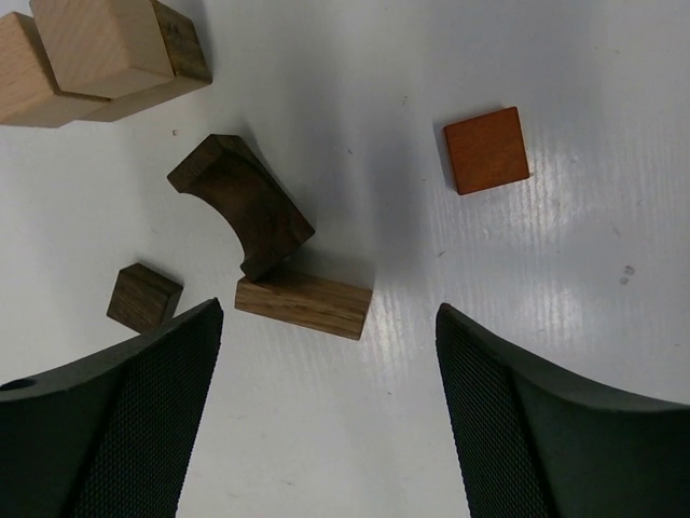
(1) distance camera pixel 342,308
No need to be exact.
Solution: About 18 cm.
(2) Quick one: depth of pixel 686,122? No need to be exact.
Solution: About 17 cm.
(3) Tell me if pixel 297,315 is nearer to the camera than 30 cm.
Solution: Yes.
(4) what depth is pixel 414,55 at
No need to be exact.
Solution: About 18 cm.
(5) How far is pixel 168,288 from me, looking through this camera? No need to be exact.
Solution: About 22 cm.
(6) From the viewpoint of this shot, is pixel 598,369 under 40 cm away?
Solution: Yes.
